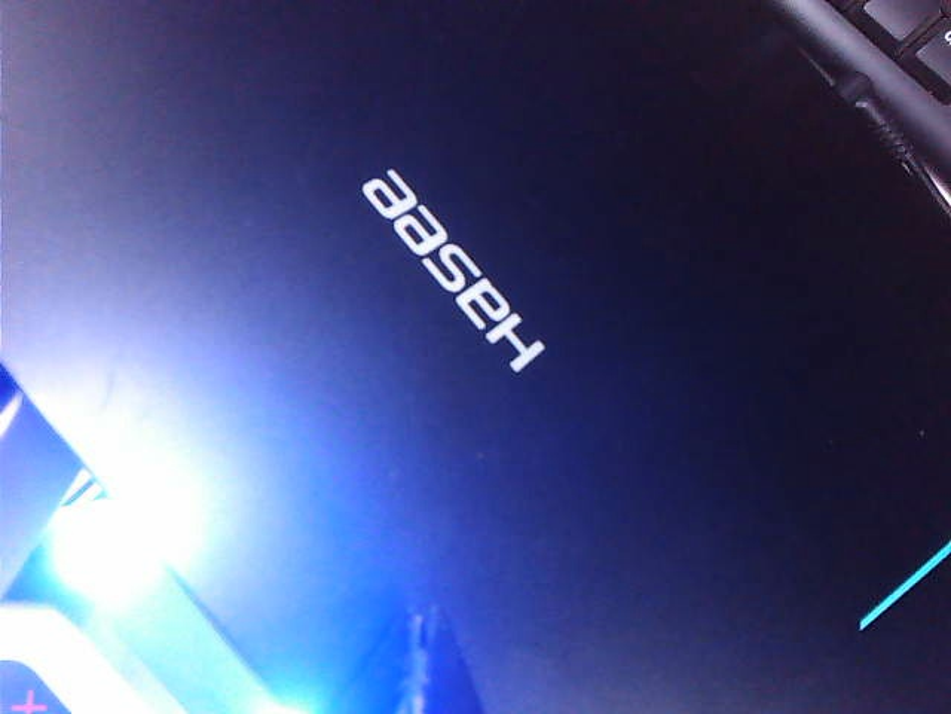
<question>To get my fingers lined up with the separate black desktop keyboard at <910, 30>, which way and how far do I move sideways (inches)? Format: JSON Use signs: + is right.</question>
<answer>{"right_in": 6}</answer>
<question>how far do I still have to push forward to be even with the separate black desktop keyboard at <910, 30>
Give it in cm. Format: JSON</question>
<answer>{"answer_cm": 19}</answer>
